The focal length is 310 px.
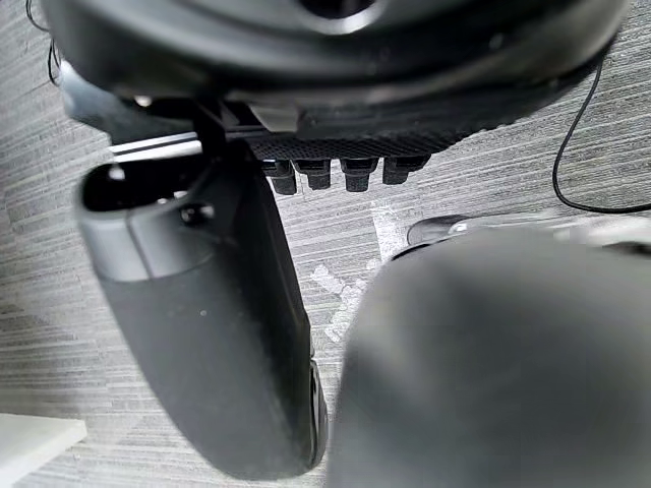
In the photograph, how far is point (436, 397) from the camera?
8.4cm

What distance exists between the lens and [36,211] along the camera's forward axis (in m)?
0.91

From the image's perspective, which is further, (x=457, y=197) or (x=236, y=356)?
(x=457, y=197)

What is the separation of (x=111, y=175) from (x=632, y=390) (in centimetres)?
12.2

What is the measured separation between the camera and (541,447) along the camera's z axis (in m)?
0.07

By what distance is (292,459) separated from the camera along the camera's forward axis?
77 mm

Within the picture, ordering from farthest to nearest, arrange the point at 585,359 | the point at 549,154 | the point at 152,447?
the point at 152,447 → the point at 549,154 → the point at 585,359

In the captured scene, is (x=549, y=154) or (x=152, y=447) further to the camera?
(x=152, y=447)

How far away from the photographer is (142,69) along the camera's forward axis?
0.146 feet

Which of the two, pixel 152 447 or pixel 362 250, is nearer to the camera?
pixel 362 250

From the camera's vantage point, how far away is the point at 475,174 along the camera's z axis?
0.56 meters

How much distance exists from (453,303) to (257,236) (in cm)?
5.7

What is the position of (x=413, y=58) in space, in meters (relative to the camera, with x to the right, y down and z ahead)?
(0.012, -0.029, 0.046)

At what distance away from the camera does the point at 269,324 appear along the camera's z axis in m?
0.06

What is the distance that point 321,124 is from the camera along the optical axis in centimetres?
6.0

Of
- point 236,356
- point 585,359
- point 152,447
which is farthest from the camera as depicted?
point 152,447

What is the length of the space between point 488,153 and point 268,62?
0.60 m

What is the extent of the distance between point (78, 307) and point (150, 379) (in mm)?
1134

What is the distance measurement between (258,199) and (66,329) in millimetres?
1237

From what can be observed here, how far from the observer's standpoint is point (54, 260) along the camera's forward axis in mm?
919

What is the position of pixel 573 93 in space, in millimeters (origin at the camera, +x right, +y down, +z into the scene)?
(408, -265, 511)

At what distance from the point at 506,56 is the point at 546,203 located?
1.996 ft

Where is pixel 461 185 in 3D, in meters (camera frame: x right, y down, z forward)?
(0.238, -0.117, 0.563)
